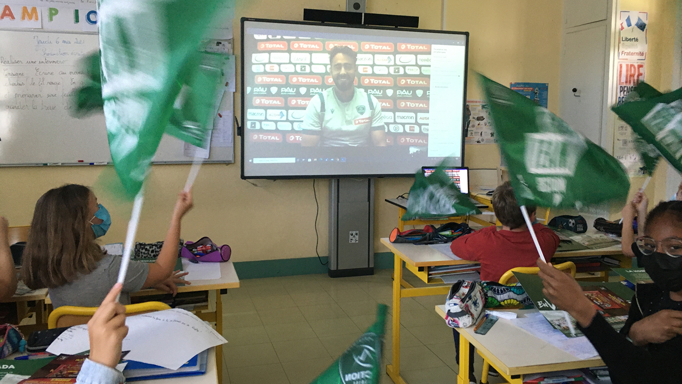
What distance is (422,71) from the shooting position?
15.5ft

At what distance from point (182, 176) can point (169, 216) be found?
0.35m

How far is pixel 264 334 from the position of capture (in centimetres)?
342

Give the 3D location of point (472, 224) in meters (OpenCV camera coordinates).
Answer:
(1.28, 0.32, 5.09)

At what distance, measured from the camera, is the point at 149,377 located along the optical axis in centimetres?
125

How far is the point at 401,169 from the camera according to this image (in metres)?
4.80

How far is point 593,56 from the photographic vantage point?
4973 mm

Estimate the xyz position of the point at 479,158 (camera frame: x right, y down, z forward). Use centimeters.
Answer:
(139, -33, 525)

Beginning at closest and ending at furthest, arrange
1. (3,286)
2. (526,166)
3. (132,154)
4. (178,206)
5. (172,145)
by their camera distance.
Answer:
(132,154) < (526,166) < (178,206) < (3,286) < (172,145)

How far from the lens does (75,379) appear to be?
1.09 m

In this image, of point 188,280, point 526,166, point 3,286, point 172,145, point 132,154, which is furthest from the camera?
point 172,145

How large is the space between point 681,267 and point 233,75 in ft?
12.4

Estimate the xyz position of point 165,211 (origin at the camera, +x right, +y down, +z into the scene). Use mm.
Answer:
(-1466, 161, 4379)

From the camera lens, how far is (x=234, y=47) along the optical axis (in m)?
4.36

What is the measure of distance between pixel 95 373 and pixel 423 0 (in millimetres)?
4624

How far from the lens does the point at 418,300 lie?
4121mm

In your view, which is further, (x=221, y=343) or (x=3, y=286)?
(x=3, y=286)

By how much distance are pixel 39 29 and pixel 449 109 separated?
3.40 metres

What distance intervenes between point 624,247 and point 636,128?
1580 millimetres

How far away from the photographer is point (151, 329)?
1340 mm

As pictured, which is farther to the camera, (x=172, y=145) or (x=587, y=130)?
(x=587, y=130)

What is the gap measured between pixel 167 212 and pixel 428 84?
2.54 m

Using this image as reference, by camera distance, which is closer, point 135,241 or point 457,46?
point 135,241
